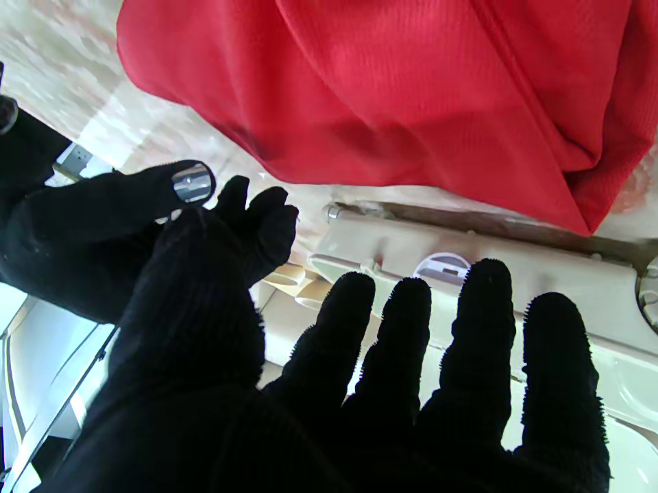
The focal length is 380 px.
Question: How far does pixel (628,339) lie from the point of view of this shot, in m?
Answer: About 0.168 metres.

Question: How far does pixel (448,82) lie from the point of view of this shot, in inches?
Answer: About 5.0 inches.

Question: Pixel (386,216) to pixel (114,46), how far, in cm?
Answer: About 24.3 centimetres.

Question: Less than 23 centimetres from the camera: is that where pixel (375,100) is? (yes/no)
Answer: Yes.

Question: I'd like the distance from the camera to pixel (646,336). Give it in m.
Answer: About 0.164 metres.

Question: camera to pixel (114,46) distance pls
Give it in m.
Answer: About 0.280 metres.

